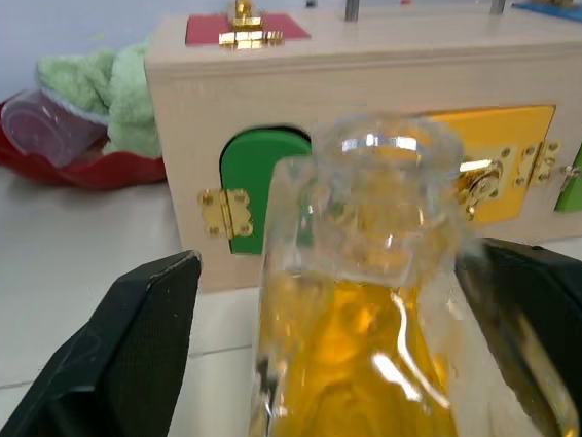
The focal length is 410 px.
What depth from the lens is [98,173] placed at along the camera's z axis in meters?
0.29

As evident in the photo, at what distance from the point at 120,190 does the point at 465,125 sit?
26.1 cm

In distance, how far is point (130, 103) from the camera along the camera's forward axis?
0.930ft

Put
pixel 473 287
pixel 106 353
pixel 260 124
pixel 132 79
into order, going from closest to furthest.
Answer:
pixel 106 353 → pixel 473 287 → pixel 260 124 → pixel 132 79

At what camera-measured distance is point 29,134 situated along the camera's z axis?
0.32 metres

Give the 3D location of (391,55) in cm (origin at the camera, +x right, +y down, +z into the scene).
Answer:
(4.4, -7.2, 17.6)

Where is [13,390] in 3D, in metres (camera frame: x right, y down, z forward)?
(-0.130, 0.081, 0.191)

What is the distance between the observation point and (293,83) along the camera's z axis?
17.6 cm

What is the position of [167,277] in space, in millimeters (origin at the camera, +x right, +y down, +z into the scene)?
(-24, 11, 78)

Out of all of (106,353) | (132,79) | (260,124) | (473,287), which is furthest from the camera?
(132,79)

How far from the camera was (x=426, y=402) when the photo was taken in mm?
77

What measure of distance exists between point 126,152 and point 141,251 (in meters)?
0.07

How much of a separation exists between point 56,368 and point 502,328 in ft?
0.27

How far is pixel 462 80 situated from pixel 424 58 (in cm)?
2.3

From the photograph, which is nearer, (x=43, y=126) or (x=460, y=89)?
(x=460, y=89)

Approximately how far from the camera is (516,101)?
0.20m

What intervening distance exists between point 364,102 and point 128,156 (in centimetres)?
18.1

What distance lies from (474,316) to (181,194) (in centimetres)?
14.6

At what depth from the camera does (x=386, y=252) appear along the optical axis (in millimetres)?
101

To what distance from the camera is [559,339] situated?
6.8 centimetres

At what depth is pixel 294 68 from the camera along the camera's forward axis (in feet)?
0.57

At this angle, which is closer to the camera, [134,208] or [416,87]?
[416,87]

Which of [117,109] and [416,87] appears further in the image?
[117,109]
